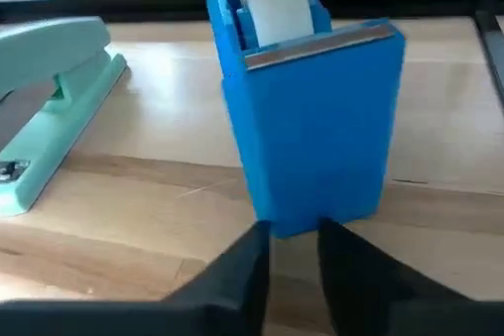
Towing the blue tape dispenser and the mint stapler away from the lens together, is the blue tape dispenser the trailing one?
yes
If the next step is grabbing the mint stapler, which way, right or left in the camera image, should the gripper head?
left
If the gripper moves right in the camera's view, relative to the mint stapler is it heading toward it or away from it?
away from it
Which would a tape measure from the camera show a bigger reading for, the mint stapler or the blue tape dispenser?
the mint stapler
